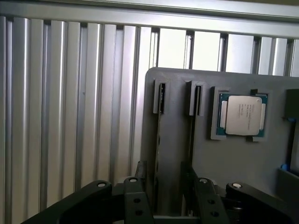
Operator: How far back from the lens is the ram at pixel [158, 135], in centimeters?
Robot: 20.2
Operator: If I'm looking through this camera, how far away is the spot at [128, 9], in centimeters?
Robot: 20.9
Operator: Distance of the slatted desk at pixel [70, 117] from the lens, in centimeters?
Robot: 21.3
Operator: The slatted desk at pixel [70, 117] from the spot at [219, 107], distance, in centimeters?
Robot: 16.8
Operator: does the camera sit more than 10cm from the spot at [117, 83]
(yes/no)
Robot: yes
Operator: How long would a straight line from the spot at [202, 44] to the ram at pixel [158, 135] be, in centimeters?
Robot: 11.7
Operator: Report the point-to-point distance between the spot at [123, 111] and the spot at [61, 119]. [centimeters]
Robot: 7.3
Operator: Calculate the distance from the spot at [95, 29] to the spot at [117, 83]. [centimeters]
Robot: 6.7
